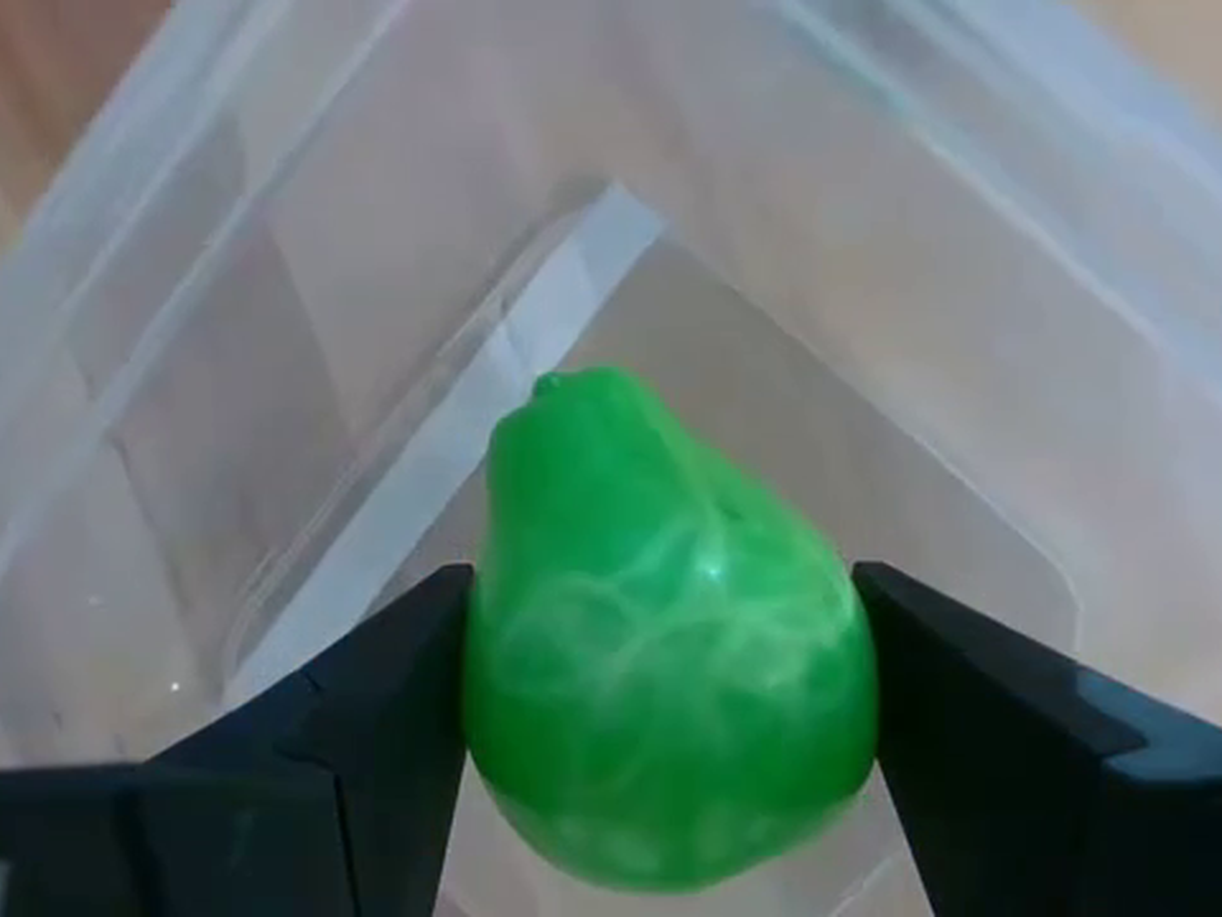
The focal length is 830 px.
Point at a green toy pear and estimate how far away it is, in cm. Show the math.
Location: (670, 673)
Opposite edges: (470, 621), (871, 644)
Apparent size = sqrt((871 - 470)**2 + (644 - 621)**2) = 402 px
Real size ~ 4.2 cm
Depth = focal length * real size / apparent size = 830 * 4.2 / 402 = 8.7 cm
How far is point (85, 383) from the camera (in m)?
0.15
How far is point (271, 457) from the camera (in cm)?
15.2
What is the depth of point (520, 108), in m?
0.14
